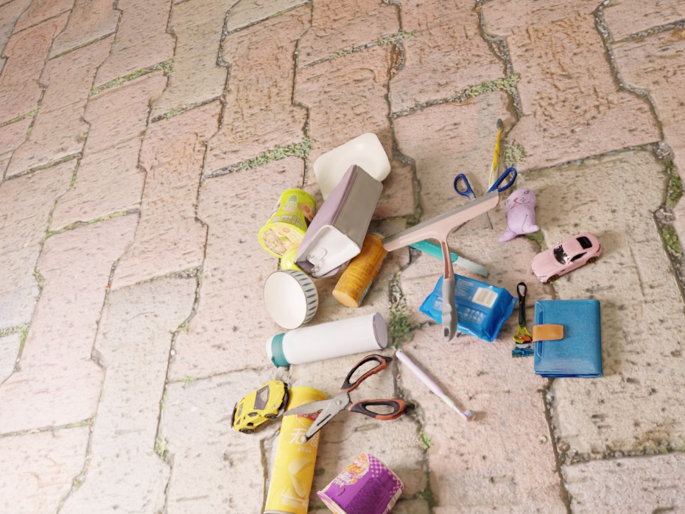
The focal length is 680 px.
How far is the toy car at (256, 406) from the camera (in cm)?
120.1
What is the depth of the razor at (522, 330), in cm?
114.0
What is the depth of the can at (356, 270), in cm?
130.0
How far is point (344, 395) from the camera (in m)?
1.134
